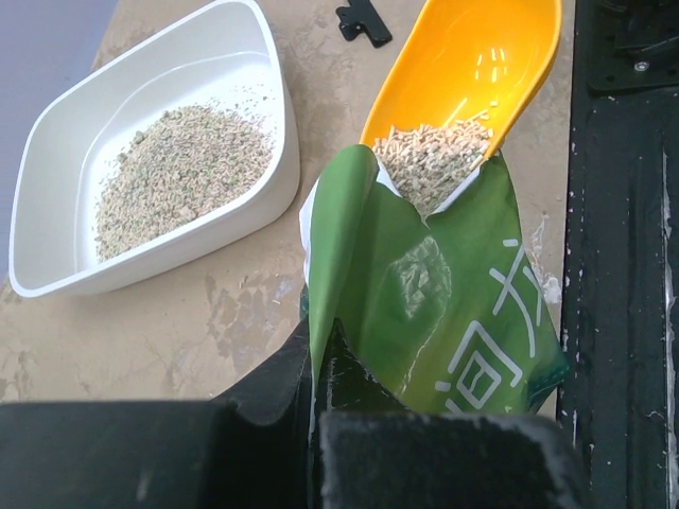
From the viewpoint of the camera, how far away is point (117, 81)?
50.6cm

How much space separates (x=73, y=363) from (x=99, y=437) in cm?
54.4

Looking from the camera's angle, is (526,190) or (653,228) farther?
(526,190)

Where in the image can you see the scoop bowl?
[433, 159]

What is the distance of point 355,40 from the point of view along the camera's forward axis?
1.522ft

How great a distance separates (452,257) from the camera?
0.520 ft

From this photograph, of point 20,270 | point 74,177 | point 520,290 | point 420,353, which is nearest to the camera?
point 420,353

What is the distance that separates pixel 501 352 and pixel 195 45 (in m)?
0.496

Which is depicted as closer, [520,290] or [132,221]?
[520,290]

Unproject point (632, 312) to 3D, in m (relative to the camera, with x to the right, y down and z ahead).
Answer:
(0.197, 0.037, 0.281)

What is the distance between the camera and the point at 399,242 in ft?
0.482

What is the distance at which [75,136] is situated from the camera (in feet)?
1.779

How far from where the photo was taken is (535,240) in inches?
12.83

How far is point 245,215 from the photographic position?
375 mm

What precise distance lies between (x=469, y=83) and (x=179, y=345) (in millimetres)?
371

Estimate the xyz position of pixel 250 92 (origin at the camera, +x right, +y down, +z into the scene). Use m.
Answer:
(-0.115, -0.199, 0.495)

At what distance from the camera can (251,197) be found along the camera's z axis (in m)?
0.343

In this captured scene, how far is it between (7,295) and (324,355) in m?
0.650
